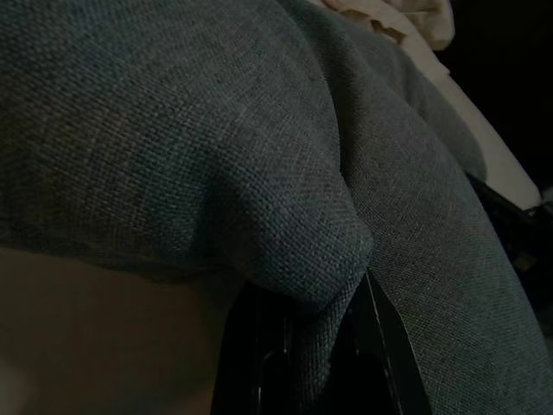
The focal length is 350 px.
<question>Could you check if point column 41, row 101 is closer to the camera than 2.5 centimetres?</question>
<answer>No</answer>
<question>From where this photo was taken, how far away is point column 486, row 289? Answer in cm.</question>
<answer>About 10.5 centimetres</answer>
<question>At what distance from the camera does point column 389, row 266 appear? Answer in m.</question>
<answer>About 0.098 metres</answer>
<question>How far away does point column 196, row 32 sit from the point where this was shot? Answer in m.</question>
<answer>About 0.066 metres</answer>
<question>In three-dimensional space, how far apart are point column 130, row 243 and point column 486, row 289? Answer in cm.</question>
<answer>About 9.9 centimetres</answer>
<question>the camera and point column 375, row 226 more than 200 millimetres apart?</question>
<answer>No</answer>
